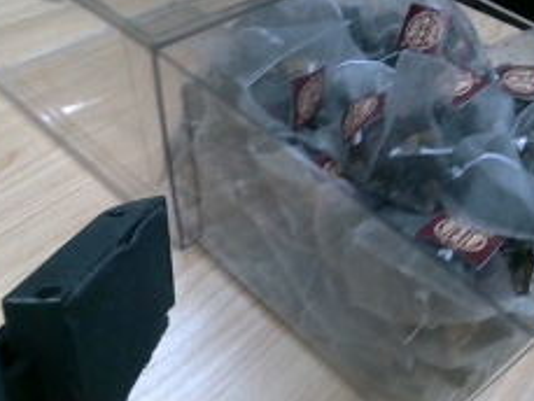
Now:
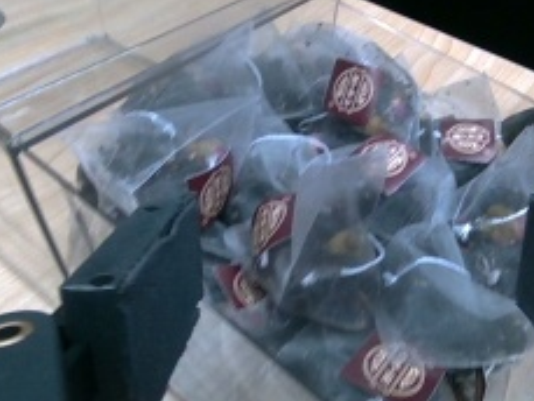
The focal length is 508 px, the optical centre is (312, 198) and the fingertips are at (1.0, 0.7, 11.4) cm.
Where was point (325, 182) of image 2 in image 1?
[408, 85]
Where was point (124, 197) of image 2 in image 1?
[239, 91]
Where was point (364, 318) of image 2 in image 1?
[433, 203]
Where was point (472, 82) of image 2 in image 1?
[528, 34]
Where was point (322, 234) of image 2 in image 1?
[400, 133]
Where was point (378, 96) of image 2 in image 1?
[446, 37]
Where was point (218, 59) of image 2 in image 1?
out of view
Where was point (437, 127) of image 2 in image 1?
[495, 71]
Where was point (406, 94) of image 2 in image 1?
[470, 40]
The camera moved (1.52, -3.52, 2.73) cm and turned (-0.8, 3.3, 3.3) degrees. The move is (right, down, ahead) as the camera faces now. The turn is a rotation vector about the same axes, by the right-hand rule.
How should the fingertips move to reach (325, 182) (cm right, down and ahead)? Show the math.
Match in image 1: (408, 85)
Lens distortion: small
With the camera's turn undone = (408, 85) rotated by (0.8, -3.3, -3.3) degrees = (371, 74)
Shift in y = 74 − 182 = -108 px
Pixels from centre = 74 − 198 = -124 px
Depth = (focal length × move down − pixels from centre × move ahead) ÷ shift = (508 × (-3.52) − (-124) × 2.73) ÷ (-108) = (-1788.16 − (-338.52)) ÷ (-108) = -1449.64 ÷ (-108) = 13.4 cm
Right of the camera = (x − centre x) × depth ÷ focal length = (325 − 312) × 13.4 ÷ 508 = 0.3 cm
Down from the camera = (y − centre y) × depth ÷ focal length = (182 − 198) × 13.4 ÷ 508 = -0.4 cm
Offset = (right, down, depth) − fingertips = (0.3, -0.4, 13.4) − (1.0, 0.7, 11.4) = (-0.7, -1.1, 2.0) cm
Would the fingertips close on that exact spot? no
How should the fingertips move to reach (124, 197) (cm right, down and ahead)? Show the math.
Match in image 1: (239, 91)
Lens distortion: small
With the camera's turn undone = (239, 91) rotated by (0.8, -3.3, -3.3) degrees = (202, 88)
Shift in y = 88 − 197 = -109 px
Pixels from centre = 88 − 198 = -110 px
Depth = (focal length × move down − pixels from centre × move ahead) ÷ shift = (508 × (-3.52) − (-110) × 2.73) ÷ (-109) = (-1788.16 − (-300.3)) ÷ (-109) = -1487.86 ÷ (-109) = 13.7 cm
Right of the camera = (x − centre x) × depth ÷ focal length = (124 − 312) × 13.7 ÷ 508 = -5.1 cm
Down from the camera = (y − centre y) × depth ÷ focal length = (197 − 198) × 13.7 ÷ 508 = 0.0 cm
Offset = (right, down, depth) − fingertips = (-5.1, 0.0, 13.7) − (1.0, 0.7, 11.4) = (-6.1, -0.7, 2.3) cm
Would the fingertips close on that exact spot? no
